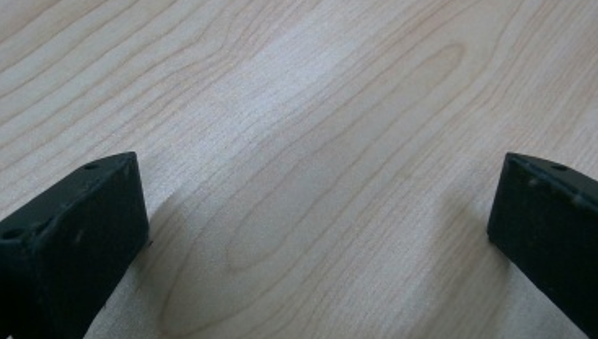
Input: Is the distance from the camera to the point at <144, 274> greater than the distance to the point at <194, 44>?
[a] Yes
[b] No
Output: b
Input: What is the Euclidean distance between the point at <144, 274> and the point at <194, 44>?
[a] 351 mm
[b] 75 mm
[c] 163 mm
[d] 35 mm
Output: b
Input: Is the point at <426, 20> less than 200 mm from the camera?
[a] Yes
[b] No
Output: a
